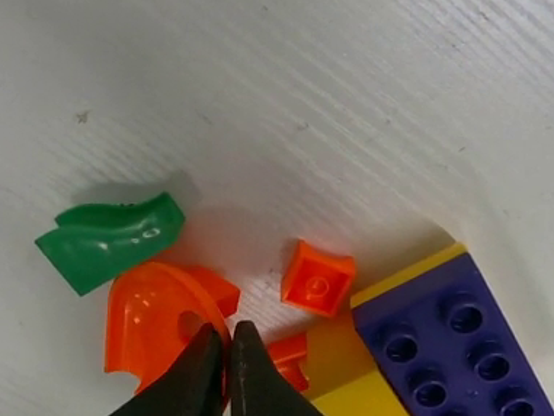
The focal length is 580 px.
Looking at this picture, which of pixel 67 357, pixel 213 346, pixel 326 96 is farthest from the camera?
pixel 67 357

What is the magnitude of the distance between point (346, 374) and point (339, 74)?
73mm

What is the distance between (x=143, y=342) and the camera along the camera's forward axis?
0.533ft

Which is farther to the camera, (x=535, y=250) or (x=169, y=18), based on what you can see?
(x=535, y=250)

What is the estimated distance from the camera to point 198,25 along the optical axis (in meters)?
0.14

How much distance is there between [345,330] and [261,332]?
2.6cm

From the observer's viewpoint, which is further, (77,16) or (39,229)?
(39,229)

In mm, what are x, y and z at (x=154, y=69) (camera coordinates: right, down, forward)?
(-29, -33, 139)

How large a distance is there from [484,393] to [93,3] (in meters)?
0.13

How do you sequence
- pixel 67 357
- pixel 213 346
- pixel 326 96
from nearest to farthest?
1. pixel 213 346
2. pixel 326 96
3. pixel 67 357

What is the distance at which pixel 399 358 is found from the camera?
13.7 cm

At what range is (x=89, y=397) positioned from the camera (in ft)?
0.59

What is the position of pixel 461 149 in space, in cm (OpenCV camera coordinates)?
(4.5, -1.4, 14.6)

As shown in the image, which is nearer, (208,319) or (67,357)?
(208,319)

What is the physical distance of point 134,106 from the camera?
0.14 meters

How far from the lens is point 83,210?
14.8 centimetres

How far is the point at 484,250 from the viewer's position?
0.16 metres

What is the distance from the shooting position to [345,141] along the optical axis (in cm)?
14.5

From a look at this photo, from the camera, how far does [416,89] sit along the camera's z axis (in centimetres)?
14.0

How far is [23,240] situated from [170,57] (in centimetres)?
6.7

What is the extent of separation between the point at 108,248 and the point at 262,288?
1.76 inches

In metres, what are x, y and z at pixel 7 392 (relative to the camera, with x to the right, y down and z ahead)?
(-0.088, 0.060, 0.179)

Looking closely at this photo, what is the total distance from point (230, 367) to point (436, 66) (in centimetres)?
8.4
